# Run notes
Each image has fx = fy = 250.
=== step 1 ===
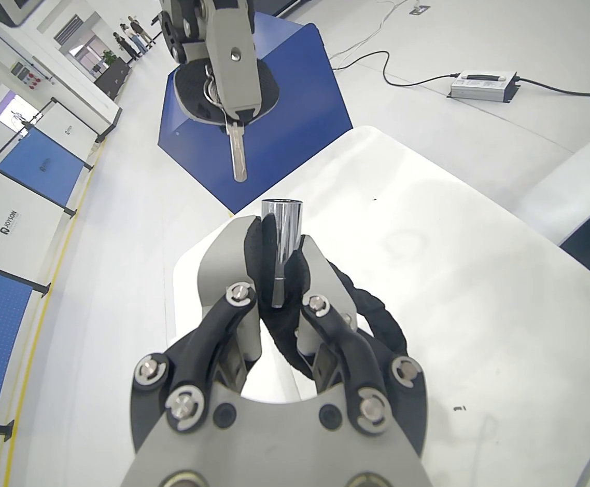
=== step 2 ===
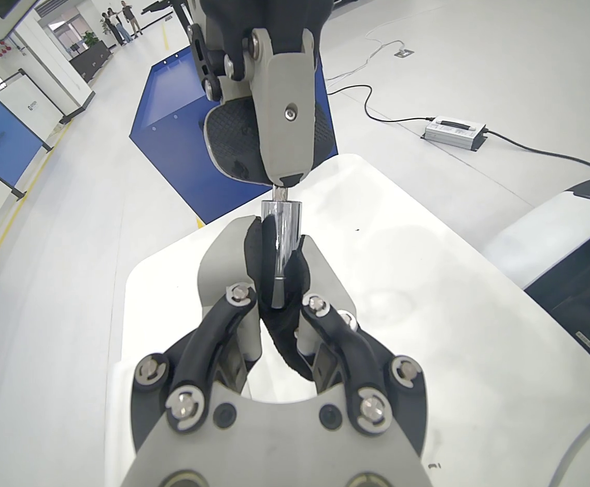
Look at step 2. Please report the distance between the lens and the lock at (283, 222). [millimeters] 108 mm, roughly.
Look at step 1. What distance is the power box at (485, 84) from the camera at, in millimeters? Close to 1149 mm.
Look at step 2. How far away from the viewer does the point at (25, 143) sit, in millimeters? About 3394 mm from the camera.
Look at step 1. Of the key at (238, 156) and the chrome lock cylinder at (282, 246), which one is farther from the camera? That would be the key.
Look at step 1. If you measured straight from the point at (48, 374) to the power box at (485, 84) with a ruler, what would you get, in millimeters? 3441 mm or so.
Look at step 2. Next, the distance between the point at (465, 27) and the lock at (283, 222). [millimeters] Around 3131 mm, point to point.
